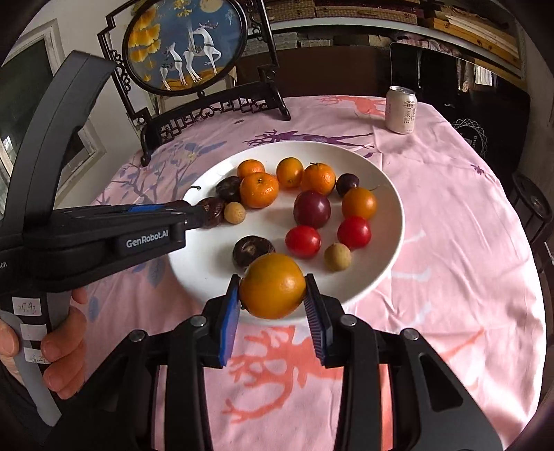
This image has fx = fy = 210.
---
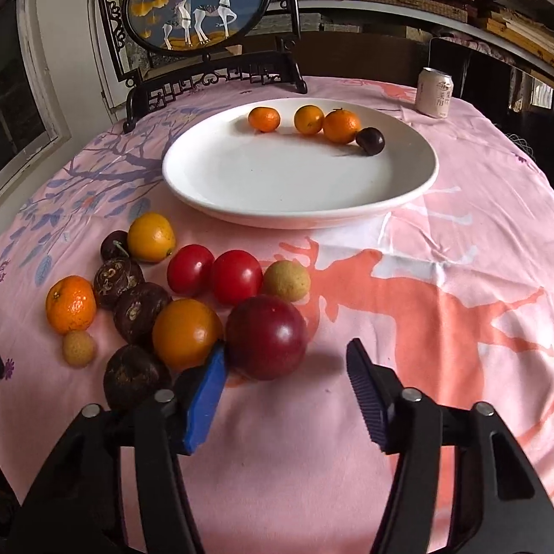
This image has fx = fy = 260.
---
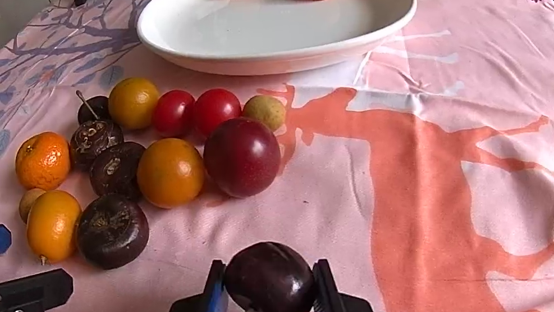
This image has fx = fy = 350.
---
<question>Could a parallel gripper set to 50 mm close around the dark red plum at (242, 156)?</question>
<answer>yes</answer>
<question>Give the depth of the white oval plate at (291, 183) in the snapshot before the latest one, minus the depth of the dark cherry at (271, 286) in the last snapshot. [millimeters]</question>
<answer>112 mm</answer>
